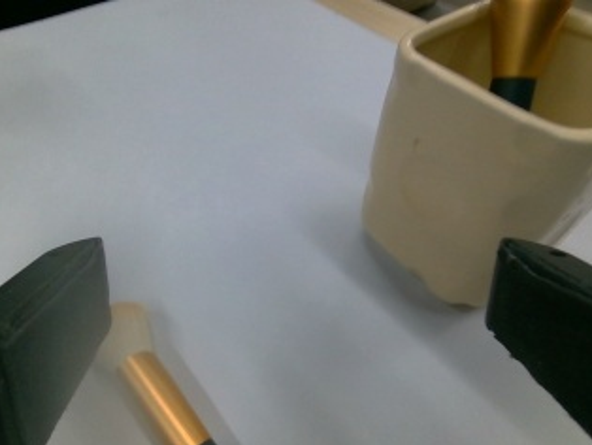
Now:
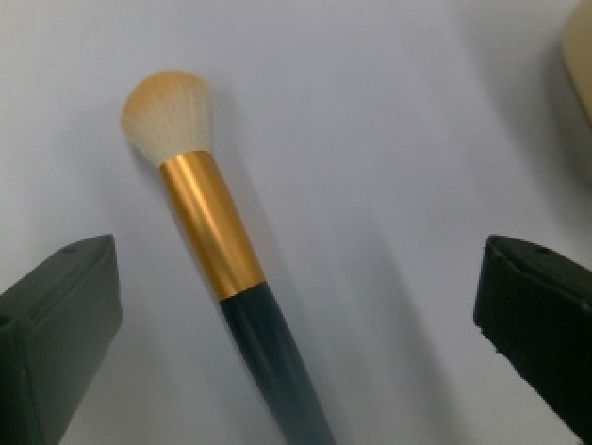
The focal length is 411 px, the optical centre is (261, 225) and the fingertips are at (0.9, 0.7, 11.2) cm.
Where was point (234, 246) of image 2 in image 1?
[181, 415]
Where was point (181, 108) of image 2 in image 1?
[127, 323]
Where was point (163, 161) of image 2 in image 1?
[117, 364]
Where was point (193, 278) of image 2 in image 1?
out of view
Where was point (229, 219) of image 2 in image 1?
[173, 395]
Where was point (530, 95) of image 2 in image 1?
[360, 258]
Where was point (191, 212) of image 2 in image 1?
[143, 396]
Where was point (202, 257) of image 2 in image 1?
[157, 431]
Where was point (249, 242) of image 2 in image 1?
[193, 409]
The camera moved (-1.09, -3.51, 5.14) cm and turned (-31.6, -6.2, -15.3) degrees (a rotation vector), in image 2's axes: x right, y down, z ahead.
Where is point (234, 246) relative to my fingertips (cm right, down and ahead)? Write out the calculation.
In image 1: (181, 415)
Lens distortion: small
Corrected for the turn = (181, 415) rotated by (31.6, 6.2, 15.3) degrees = (217, 158)
Shift in y = 158 - 246 = -88 px
Pixels from centre = 158 - 225 = -67 px
Depth = (focal length * move down - pixels from centre * move ahead) / shift = (411 * (-3.51) - (-67) * 5.14) / (-88) = (-1442.61 - (-344.38)) / (-88) = -1098.23 / (-88) = 12.5 cm
Right of the camera = (x - centre x) * depth / focal length = (234 - 261) * 12.5 / 411 = -0.8 cm
Down from the camera = (y - centre y) * depth / focal length = (246 - 225) * 12.5 / 411 = 0.6 cm
From the fingertips = (right, down, depth) - fingertips = (-0.8, 0.6, 12.5) - (0.9, 0.7, 11.2) = (-1.7, -0.1, 1.3) cm
Would the fingertips close on that exact spot? maybe
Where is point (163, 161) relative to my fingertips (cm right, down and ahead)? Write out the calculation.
In image 1: (117, 364)
Lens distortion: small
Corrected for the turn = (117, 364) rotated by (31.6, 6.2, 15.3) degrees = (166, 97)
Shift in y = 97 - 161 = -64 px
Pixels from centre = 97 - 225 = -128 px
Depth = (focal length * move down - pixels from centre * move ahead) / shift = (411 * (-3.51) - (-128) * 5.14) / (-64) = (-1442.61 - (-657.92)) / (-64) = -784.69 / (-64) = 12.3 cm
Right of the camera = (x - centre x) * depth / focal length = (163 - 261) * 12.3 / 411 = -2.9 cm
Down from the camera = (y - centre y) * depth / focal length = (161 - 225) * 12.3 / 411 = -1.9 cm
From the fingertips = (right, down, depth) - fingertips = (-2.9, -1.9, 12.3) - (0.9, 0.7, 11.2) = (-3.8, -2.6, 1.1) cm
Would the fingertips close on that exact spot? no
